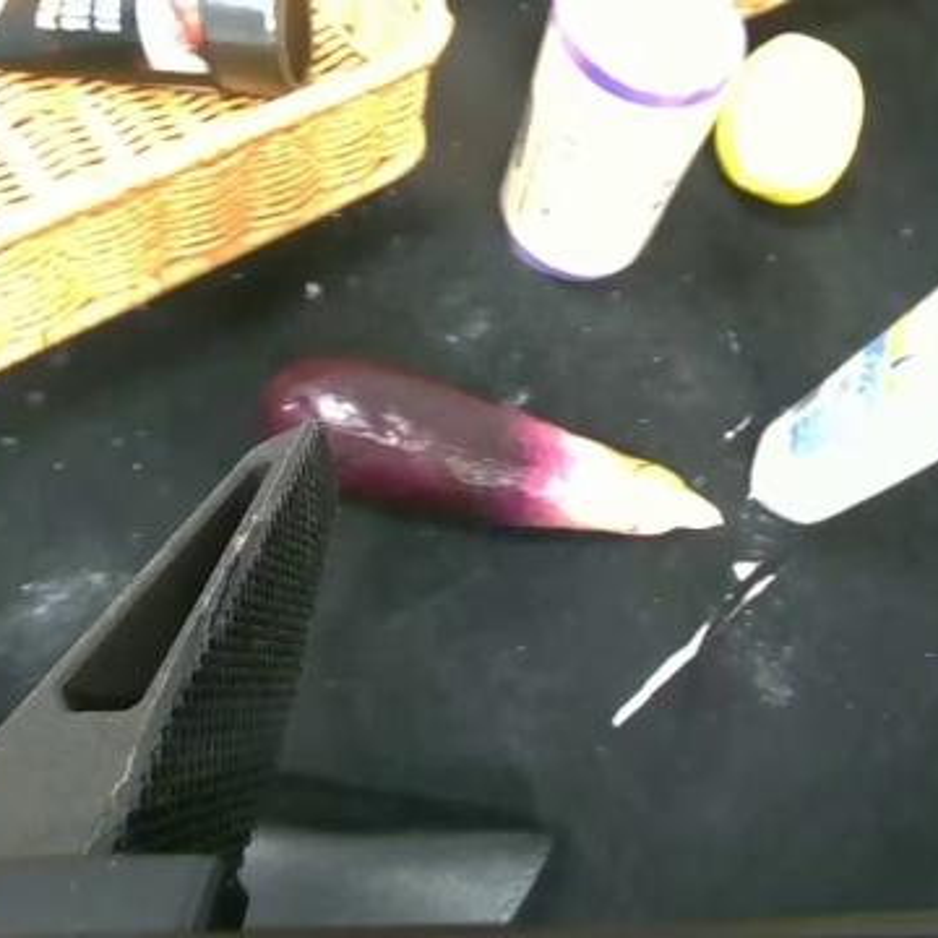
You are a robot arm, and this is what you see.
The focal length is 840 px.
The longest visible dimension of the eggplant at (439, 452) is 155 mm.
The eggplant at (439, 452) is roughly 40 mm across.
